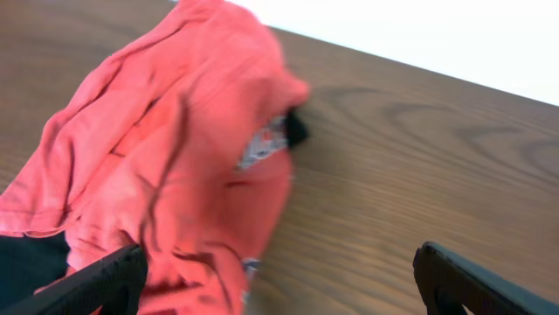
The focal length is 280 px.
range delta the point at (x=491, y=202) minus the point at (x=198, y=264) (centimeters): 12.8
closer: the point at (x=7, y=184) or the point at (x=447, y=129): point at (x=7, y=184)
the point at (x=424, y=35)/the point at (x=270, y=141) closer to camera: point at (x=270, y=141)
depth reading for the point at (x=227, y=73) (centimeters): 33.1
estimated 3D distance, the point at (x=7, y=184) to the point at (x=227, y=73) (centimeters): 25.0
